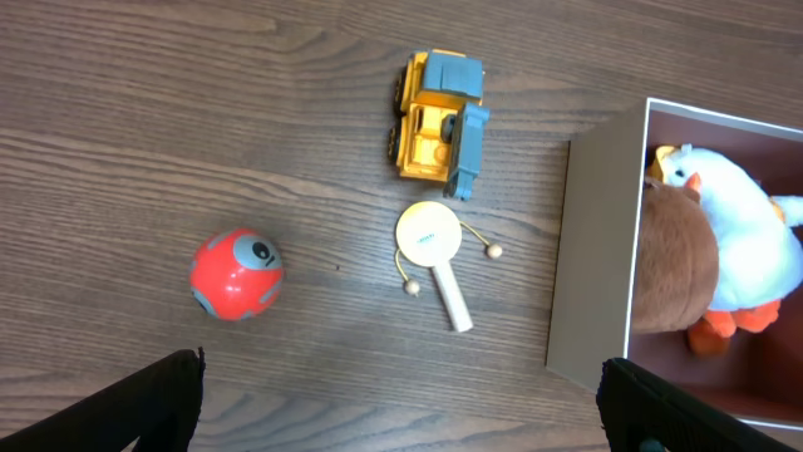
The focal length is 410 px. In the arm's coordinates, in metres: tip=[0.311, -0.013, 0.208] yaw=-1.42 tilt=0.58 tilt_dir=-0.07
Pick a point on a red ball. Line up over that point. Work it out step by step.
Red ball: pixel (235, 270)
Going straight down, the gripper lands at: (360, 301)
Gap right in the image ≈ -0.079 m
Gap up in the image ≈ 0.022 m
Image right, in the arm's axes = (cos(yaw), sin(yaw)) = (cos(-1.42), sin(-1.42)) = (0.150, -0.989)
Image up, in the arm's axes = (-sin(yaw), cos(yaw)) = (0.989, 0.150)
Move = gap right * image right + gap up * image up = -0.079 * (0.150, -0.989) + 0.022 * (0.989, 0.150) = (0.010, 0.081) m
New position = tip + move = (0.311, -0.013) + (0.010, 0.081) = (0.321, 0.068) m
Length of the move = sqrt(0.010^2 + 0.081^2) = 0.082 m
Lined up before the move (within 0.02 m)? 0.082 >= 0.02, so no
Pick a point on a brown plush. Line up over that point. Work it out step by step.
Brown plush: pixel (675, 255)
Going straight down, the gripper lands at: (360, 301)
Gap right in the image ≈ 0.196 m
Gap up in the image ≈ 0.036 m
Image right, in the arm's axes = (cos(yaw), sin(yaw)) = (cos(-1.42), sin(-1.42)) = (0.150, -0.989)
Image up, in the arm's axes = (-sin(yaw), cos(yaw)) = (0.989, 0.150)
Move = gap right * image right + gap up * image up = 0.196 * (0.150, -0.989) + 0.036 * (0.989, 0.150) = (0.065, -0.188) m
New position = tip + move = (0.311, -0.013) + (0.065, -0.188) = (0.376, -0.201) m
Length of the move = sqrt(0.065^2 + (-0.188)^2) = 0.199 m
Lined up before the move (within 0.02 m)? 0.199 >= 0.02, so no
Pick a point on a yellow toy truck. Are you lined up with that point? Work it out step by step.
Yellow toy truck: pixel (436, 133)
Going straight down, the gripper lands at: (360, 301)
Gap right in the image ≈ 0.044 m
Gap up in the image ≈ 0.115 m
Image right, in the arm's axes = (cos(yaw), sin(yaw)) = (cos(-1.42), sin(-1.42)) = (0.150, -0.989)
Image up, in the arm's axes = (-sin(yaw), cos(yaw)) = (0.989, 0.150)
Move = gap right * image right + gap up * image up = 0.044 * (0.150, -0.989) + 0.115 * (0.989, 0.150) = (0.120, -0.026) m
New position = tip + move = (0.311, -0.013) + (0.120, -0.026) = (0.431, -0.039) m
Length of the move = sqrt(0.120^2 + (-0.026)^2) = 0.123 m
Lined up (within 0.02 m)? 0.123 >= 0.02, so no
